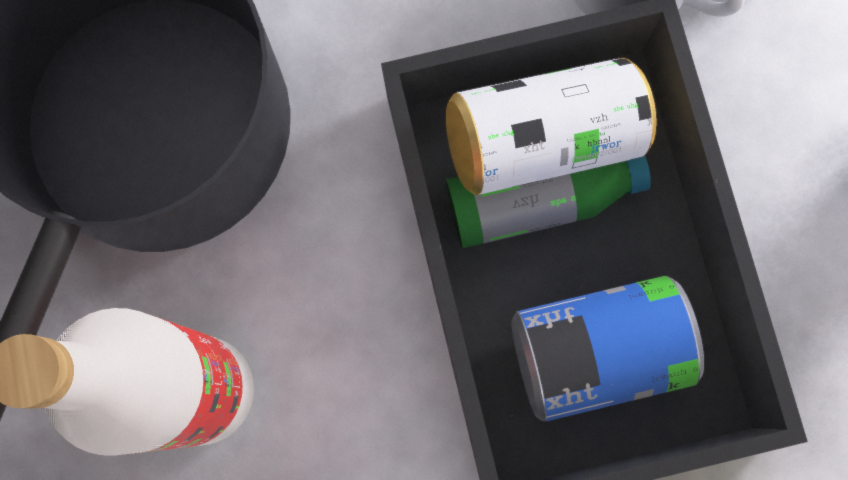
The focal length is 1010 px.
Distance of the can at pixel (550, 125) from the lens?
A: 1727mm
B: 1034mm
C: 619mm
D: 371mm
Answer: C
Determine the additional camera distance of pixel (93, 114) over the bottle at pixel (129, 383).
A: 124mm
B: 526mm
C: 256mm
Answer: C
I want to know how far pixel (120, 67) is from the camera.
A: 1484mm
B: 375mm
C: 2953mm
D: 746mm
Answer: D
Find the distance between pixel (764, 21) and the camera.
A: 1507mm
B: 746mm
Answer: B
Which one is deeper in the image, pixel (164, 435) or pixel (662, 220)?
A: pixel (662, 220)
B: pixel (164, 435)
Answer: A
How far into the scene is pixel (556, 194), counting from the camera?
A: 674mm
B: 315mm
C: 147mm
Answer: A
Pixel (580, 186) closer than 400mm to the lens?
A: No
B: Yes
Answer: A
